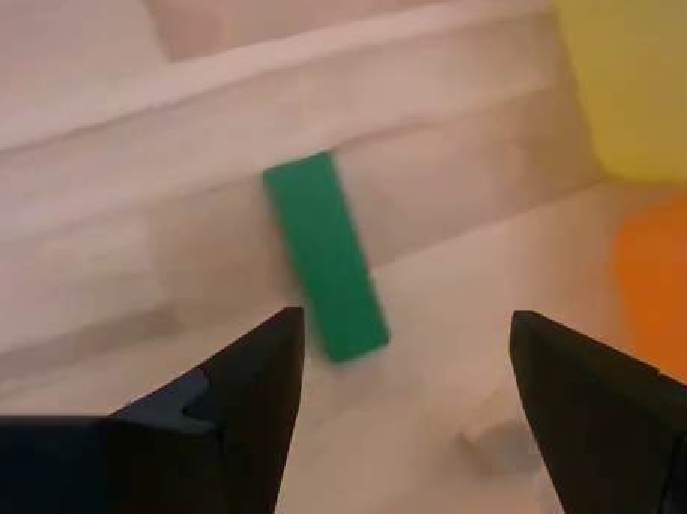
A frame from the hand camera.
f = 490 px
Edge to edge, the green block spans 2.6 cm.
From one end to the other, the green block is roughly 7.9 cm.
